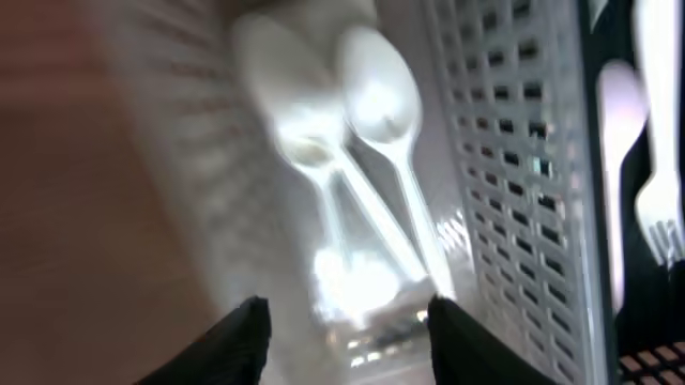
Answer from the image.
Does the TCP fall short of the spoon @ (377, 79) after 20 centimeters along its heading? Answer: nope
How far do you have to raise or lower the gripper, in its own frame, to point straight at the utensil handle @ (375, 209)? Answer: It's 3.3 centimeters down in the gripper's frame.
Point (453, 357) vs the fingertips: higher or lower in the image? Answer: In the image, point (453, 357) appears lower than the fingertips.
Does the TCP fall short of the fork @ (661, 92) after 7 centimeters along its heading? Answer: yep
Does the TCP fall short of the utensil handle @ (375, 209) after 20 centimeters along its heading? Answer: nope
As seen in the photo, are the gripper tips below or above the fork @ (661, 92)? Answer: The gripper tips appear below the fork @ (661, 92) in the photo.
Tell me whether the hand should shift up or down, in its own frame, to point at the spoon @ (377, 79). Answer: It's up in the gripper's frame.
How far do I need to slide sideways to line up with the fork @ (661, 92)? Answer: That's 18.9 centimeters right.
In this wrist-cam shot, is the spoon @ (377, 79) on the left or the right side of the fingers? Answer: Easy: right.
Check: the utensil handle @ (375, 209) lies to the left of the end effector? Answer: nope
